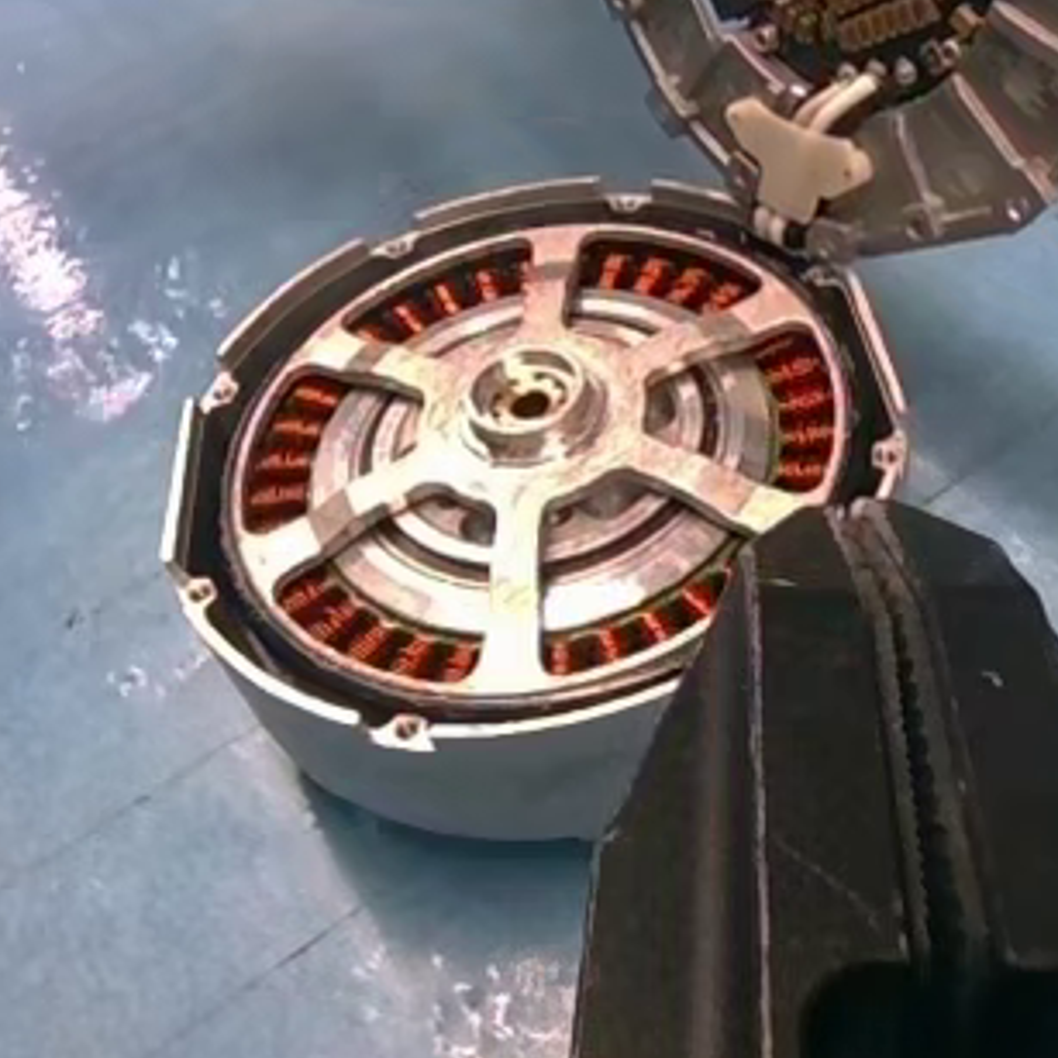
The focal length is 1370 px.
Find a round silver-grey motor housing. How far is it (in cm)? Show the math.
Position in the image: (484, 460)
Edge pixels: (280, 742), (735, 211)
Size in pixels = √((735 - 280)² + (742 - 211)²) = 699 px
Real size ≈ 9.8 cm
Depth = focal length · real size / size in pixels = 1370 · 9.8 / 699 = 19.2 cm
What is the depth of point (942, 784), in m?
0.07
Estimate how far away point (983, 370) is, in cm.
22.0
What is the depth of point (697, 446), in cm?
17.8
